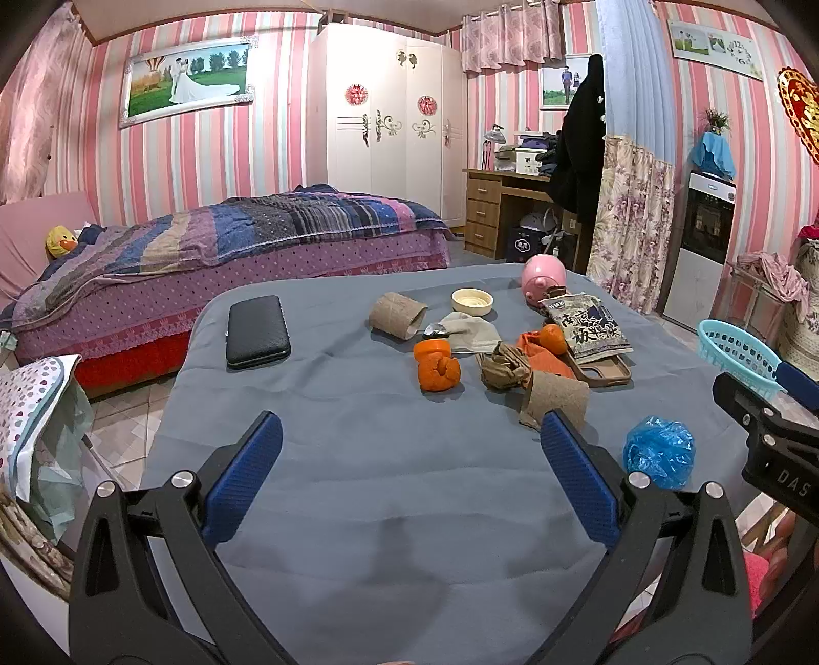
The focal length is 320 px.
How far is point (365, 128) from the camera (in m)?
2.330
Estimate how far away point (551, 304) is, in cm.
40.0
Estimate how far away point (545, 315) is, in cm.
43.6
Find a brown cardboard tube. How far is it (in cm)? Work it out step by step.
Pixel: (396, 315)
Edge pixels: (389, 334), (404, 296)
Size in pixels = √((404 − 389)² + (334 − 296)²) = 41 px
True size ≈ 5.2 cm
Distance from the camera = focal length × true size ÷ size in pixels = 320 × 5.2 ÷ 41 = 40.6 cm
